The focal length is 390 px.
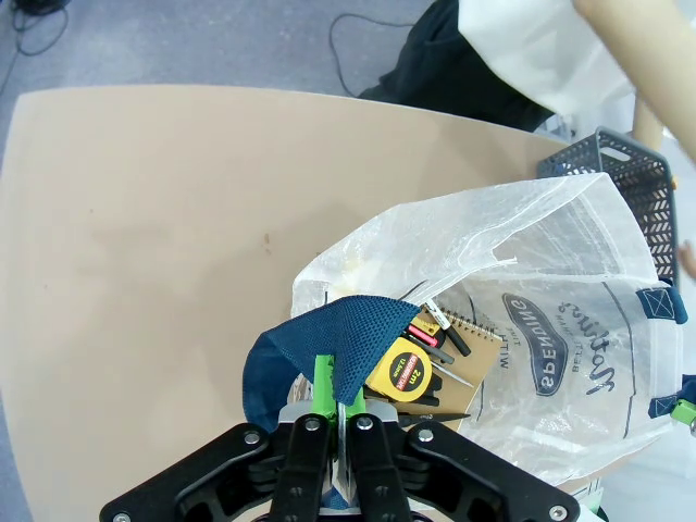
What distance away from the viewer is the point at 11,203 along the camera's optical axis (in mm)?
312

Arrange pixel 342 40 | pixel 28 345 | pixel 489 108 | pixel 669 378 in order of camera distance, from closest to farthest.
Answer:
pixel 669 378, pixel 28 345, pixel 489 108, pixel 342 40

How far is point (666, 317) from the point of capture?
0.764 ft

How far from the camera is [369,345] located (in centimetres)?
13.3

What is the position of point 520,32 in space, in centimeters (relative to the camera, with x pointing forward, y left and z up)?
(44.2, -23.8, 32.3)

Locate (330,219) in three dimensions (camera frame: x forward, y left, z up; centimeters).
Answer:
(41.8, 1.9, 5.0)

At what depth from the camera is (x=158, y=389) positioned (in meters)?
0.362

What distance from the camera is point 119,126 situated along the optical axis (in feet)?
1.150

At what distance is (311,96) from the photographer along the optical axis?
41.1 centimetres

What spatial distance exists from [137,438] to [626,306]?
47.7 cm

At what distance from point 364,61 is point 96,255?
1264 millimetres

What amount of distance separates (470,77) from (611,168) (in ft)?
0.897

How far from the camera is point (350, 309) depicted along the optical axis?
5.69 inches

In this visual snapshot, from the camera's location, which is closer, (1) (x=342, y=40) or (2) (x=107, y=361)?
(2) (x=107, y=361)

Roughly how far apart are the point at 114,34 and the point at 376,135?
1.239 metres

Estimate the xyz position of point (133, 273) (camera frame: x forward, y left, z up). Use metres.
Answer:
(0.357, 0.215, -0.007)

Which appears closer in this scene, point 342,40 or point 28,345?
point 28,345

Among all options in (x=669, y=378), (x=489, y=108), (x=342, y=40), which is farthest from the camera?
(x=342, y=40)

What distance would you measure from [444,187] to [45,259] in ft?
1.499

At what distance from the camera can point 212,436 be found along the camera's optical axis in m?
0.377

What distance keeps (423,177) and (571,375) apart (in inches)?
10.68

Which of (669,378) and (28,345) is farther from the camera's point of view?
(28,345)

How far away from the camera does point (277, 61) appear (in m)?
1.221
